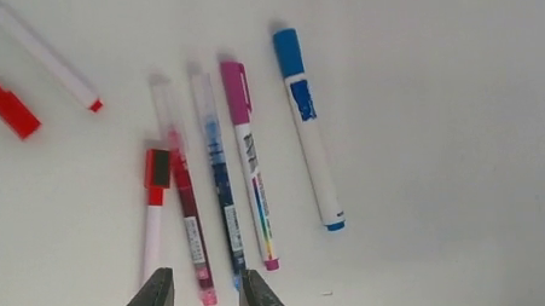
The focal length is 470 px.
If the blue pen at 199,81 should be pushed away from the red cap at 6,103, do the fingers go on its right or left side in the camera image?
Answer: Left.
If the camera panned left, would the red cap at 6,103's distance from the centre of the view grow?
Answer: No.
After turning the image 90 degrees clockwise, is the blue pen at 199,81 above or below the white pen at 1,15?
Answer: Below.
